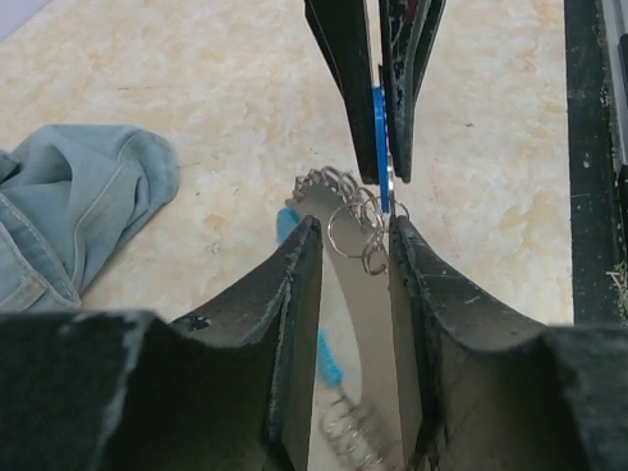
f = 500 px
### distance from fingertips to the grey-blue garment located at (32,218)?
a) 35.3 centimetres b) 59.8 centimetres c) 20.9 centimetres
a)

